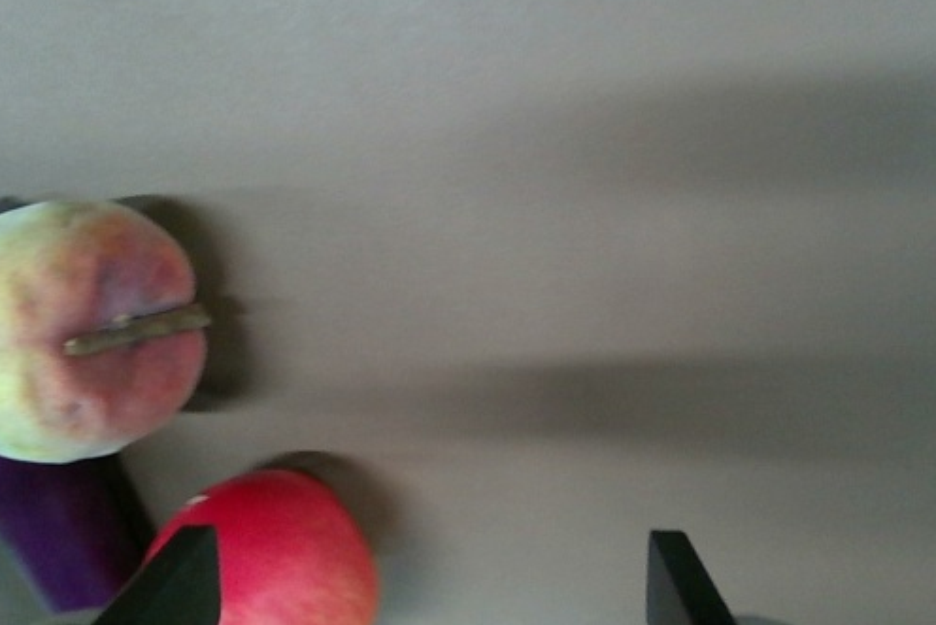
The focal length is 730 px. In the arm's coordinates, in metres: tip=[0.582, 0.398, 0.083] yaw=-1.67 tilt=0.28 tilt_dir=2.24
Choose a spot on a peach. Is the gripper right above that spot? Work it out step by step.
Peach: at (51, 323)
Spot straight below the gripper: (504, 381)
Offset right in the picture ~ -0.114 m
Offset up in the picture ~ 0.037 m
Picture right, in the arm's axes = (cos(yaw), sin(yaw)) = (cos(-1.67), sin(-1.67)) = (-0.099, -0.995)
Picture up, in the arm's axes = (-sin(yaw), cos(yaw)) = (0.995, -0.099)
Move = offset right * picture right + offset up * picture up = -0.114 * (-0.099, -0.995) + 0.037 * (0.995, -0.099) = (0.048, 0.110) m
Goal = tip + move = (0.582, 0.398) + (0.048, 0.110) = (0.630, 0.508) m
Distance to move = sqrt(0.048**2 + 0.110**2) = 0.120 m
Lined up (within 0.02 m)? 0.120 >= 0.02, so no
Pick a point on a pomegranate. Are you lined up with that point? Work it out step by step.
Pomegranate: at (267, 599)
Spot straight below the gripper: (504, 381)
Offset right in the picture ~ -0.062 m
Offset up in the picture ~ -0.049 m
Picture right, in the arm's axes = (cos(yaw), sin(yaw)) = (cos(-1.67), sin(-1.67)) = (-0.099, -0.995)
Picture up, in the arm's axes = (-sin(yaw), cos(yaw)) = (0.995, -0.099)
Move = offset right * picture right + offset up * picture up = -0.062 * (-0.099, -0.995) + (-0.049) * (0.995, -0.099) = (-0.043, 0.067) m
Goal = tip + move = (0.582, 0.398) + (-0.043, 0.067) = (0.539, 0.465) m
Distance to move = sqrt((-0.043)**2 + 0.067**2) = 0.080 m
Lined up (within 0.02 m)? 0.080 >= 0.02, so no
